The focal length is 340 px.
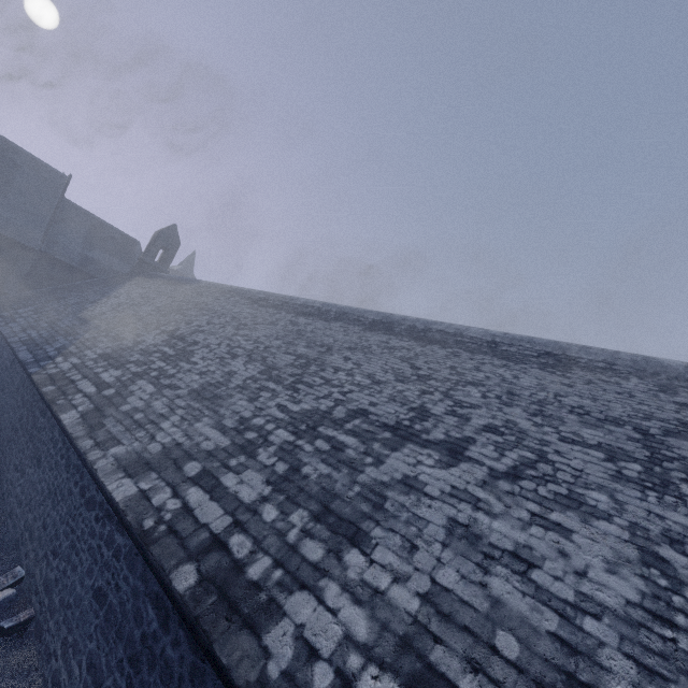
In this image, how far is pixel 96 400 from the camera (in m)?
8.27

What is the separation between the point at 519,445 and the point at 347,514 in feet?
10.00

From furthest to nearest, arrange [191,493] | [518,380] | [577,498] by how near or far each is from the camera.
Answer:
[518,380]
[191,493]
[577,498]

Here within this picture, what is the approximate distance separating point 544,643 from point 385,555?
1.65m

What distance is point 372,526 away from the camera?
4449 millimetres

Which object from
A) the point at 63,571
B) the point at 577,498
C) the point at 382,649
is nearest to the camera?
the point at 382,649

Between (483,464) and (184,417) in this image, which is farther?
(184,417)

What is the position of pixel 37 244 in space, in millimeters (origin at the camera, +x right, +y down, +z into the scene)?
(-20186, -6540, 22625)

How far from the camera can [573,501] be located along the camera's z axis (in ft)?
14.8

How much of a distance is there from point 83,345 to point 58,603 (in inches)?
352

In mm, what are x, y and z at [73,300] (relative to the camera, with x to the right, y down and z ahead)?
(-14871, -2395, 18922)

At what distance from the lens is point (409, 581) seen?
3.79m

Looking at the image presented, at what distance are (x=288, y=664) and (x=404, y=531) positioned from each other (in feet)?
5.97

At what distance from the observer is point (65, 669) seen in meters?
4.79

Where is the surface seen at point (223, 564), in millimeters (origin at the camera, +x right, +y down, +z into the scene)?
(-1467, 2679, 4172)

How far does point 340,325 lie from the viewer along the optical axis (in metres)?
12.2

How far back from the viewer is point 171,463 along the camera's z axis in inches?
234

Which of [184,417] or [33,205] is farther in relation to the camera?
[33,205]

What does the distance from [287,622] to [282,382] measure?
17.6ft

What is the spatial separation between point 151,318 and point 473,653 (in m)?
14.9

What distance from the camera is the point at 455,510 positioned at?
4.54m

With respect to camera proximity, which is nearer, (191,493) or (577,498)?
(577,498)

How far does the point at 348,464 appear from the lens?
5.52 m
